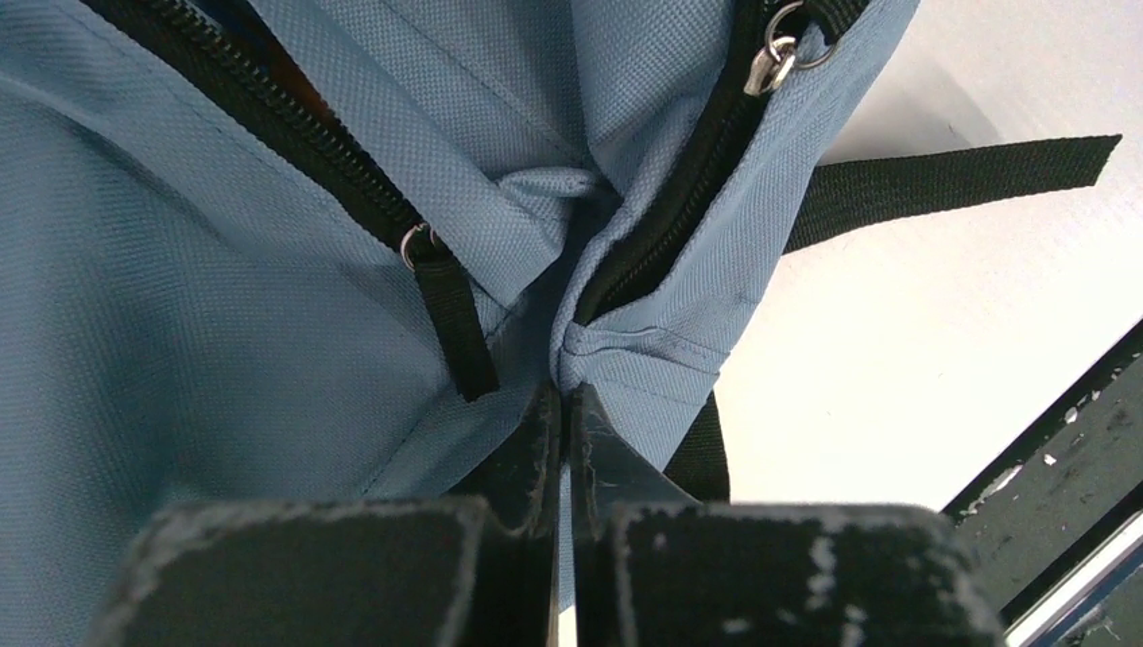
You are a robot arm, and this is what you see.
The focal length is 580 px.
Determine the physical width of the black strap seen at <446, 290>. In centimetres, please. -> 1.2 centimetres
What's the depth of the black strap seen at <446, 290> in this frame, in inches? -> 5.9 inches
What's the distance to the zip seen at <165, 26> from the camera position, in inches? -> 5.2 inches
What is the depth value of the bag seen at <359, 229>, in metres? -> 0.154 metres
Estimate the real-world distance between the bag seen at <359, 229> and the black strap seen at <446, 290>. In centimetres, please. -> 3.0 centimetres
